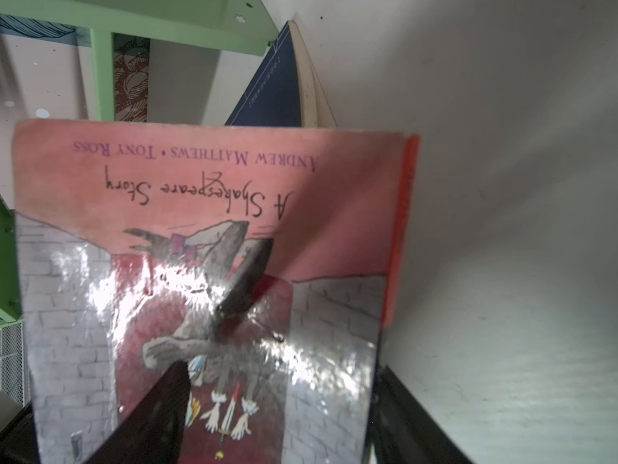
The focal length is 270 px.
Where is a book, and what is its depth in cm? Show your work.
Location: (157, 213)
Edges: (22, 290), (388, 302)
Apparent size = sqrt((388 - 22)**2 + (302 - 290)**2) = 366 px
Physical size ~ 12.0 cm
Depth = focal length * physical size / apparent size = 270 * 12.0 / 366 = 8.9 cm
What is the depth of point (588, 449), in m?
0.103
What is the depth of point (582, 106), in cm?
9.1
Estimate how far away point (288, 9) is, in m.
0.201
